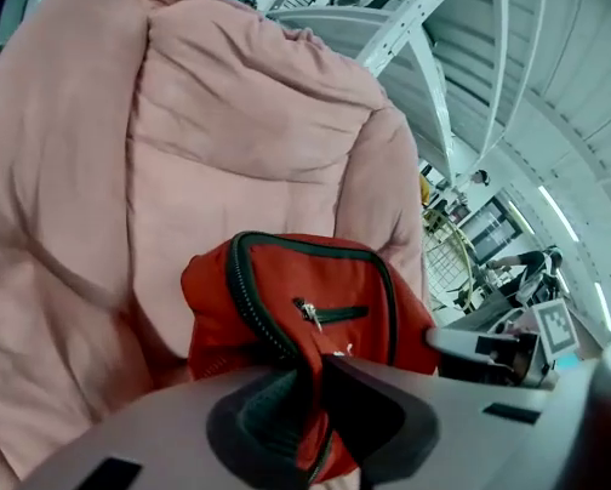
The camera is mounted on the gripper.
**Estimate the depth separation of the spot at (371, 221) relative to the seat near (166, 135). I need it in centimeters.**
about 17.7 cm

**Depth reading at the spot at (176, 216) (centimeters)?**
about 19.7 cm

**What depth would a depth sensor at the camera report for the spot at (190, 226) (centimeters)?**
about 21.1 cm

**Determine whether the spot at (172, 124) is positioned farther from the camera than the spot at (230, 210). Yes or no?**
no

